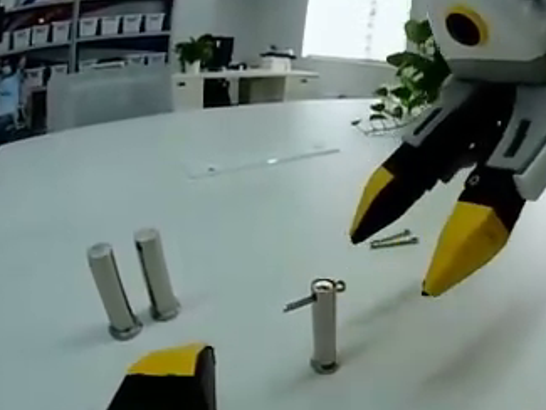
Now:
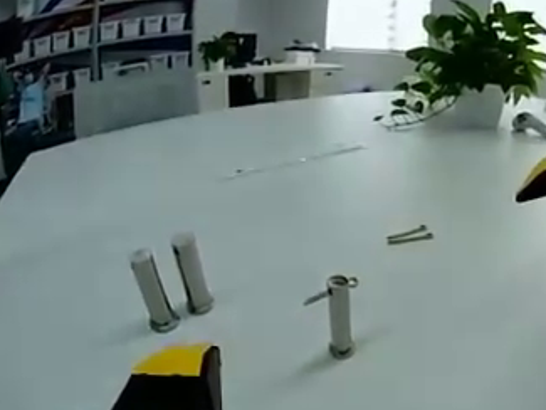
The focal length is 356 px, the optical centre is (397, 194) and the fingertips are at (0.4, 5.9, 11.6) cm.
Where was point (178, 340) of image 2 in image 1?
[164, 342]
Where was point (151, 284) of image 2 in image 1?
[111, 284]
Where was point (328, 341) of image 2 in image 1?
[310, 354]
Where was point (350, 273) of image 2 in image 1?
[335, 277]
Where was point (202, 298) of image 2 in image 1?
[167, 302]
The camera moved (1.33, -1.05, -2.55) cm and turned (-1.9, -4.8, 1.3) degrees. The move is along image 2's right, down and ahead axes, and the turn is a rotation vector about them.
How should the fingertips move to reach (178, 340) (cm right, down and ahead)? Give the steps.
In image 1: (164, 342)
Lens distortion: too large to triangulate
Depth ~ 21.6 cm
Right of the camera ~ -16.6 cm
Down from the camera ~ 11.0 cm
From the fingertips = (right, down, depth) - fingertips = (-16.6, 11.0, 21.6) - (0.4, 5.9, 11.6) = (-17.0, 5.1, 10.0) cm
Would closing now pinch that exact spot? no
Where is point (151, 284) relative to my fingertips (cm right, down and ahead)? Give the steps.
In image 1: (111, 284)
Lens distortion: too large to triangulate
Depth ~ 20.8 cm
Right of the camera ~ -17.9 cm
Down from the camera ~ 6.5 cm
From the fingertips = (right, down, depth) - fingertips = (-17.9, 6.5, 20.8) - (0.4, 5.9, 11.6) = (-18.3, 0.6, 9.2) cm
Would closing now pinch that exact spot? no
